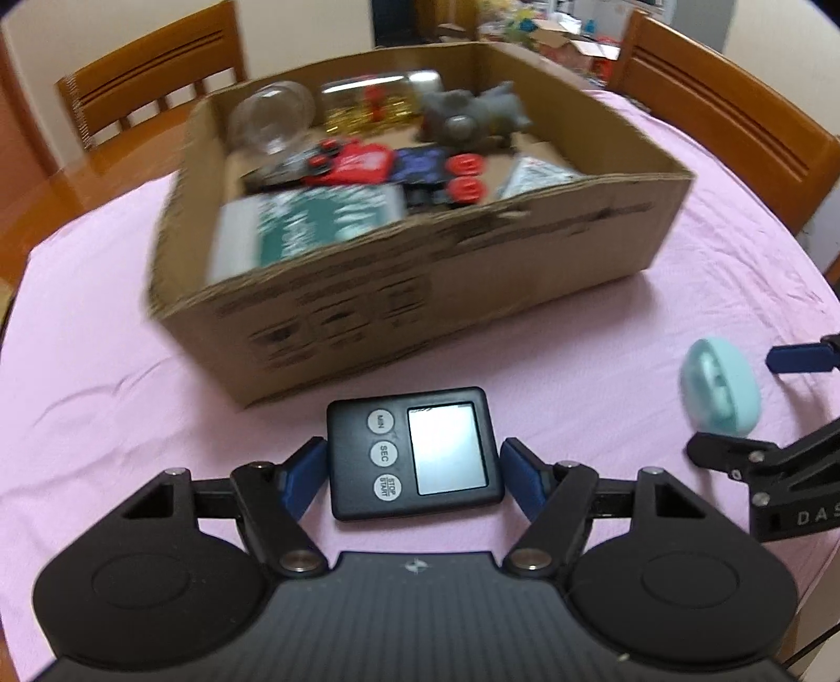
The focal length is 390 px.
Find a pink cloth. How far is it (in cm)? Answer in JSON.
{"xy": [103, 403], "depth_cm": 17.1}
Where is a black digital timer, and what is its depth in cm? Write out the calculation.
Pixel: (415, 453)
Endpoints: (329, 462), (495, 445)
Size in the image = sqrt((495 - 329)^2 + (462 - 445)^2) = 167 px
Real size: about 6.4 cm
Depth = focal length * real size / size in the image = 390 * 6.4 / 167 = 14.9 cm
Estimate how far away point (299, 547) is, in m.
0.064
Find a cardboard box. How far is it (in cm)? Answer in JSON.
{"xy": [366, 301], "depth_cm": 14.2}
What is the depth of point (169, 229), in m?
0.133
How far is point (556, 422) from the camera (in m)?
0.168
